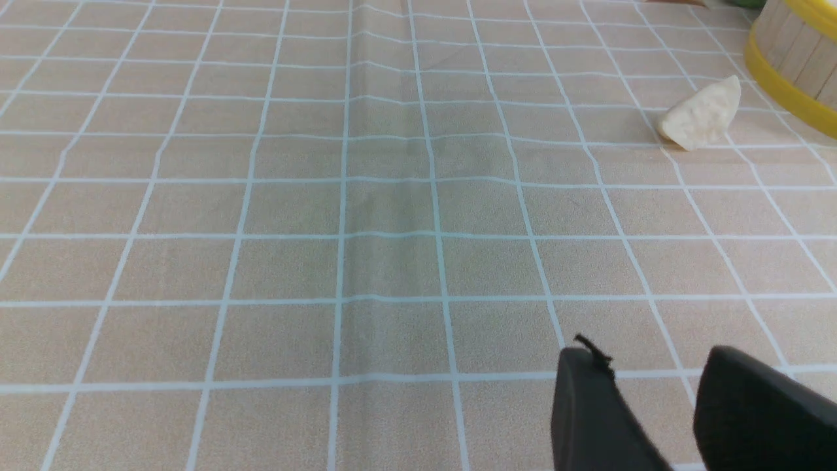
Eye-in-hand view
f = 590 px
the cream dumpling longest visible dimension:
5.4 cm.
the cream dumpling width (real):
3.2 cm.
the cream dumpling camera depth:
37.3 cm.
